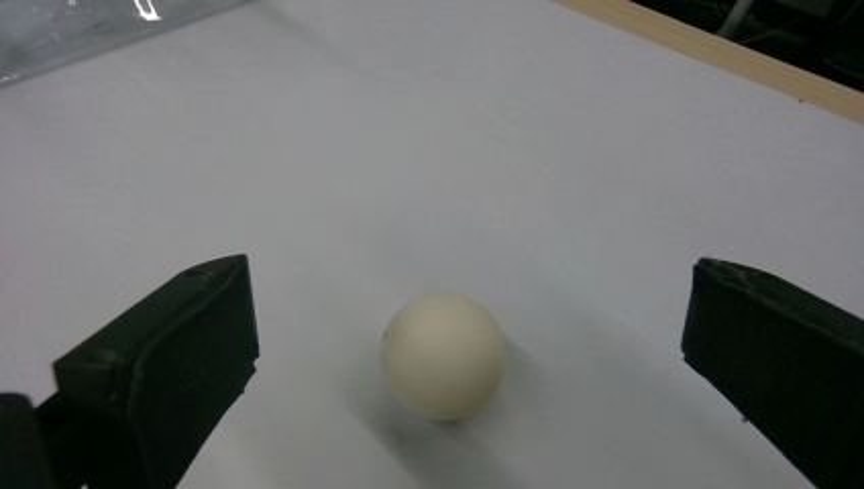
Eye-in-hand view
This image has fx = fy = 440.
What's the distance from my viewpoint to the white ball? Roughly 0.126 meters
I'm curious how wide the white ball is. Roughly 0.037 meters
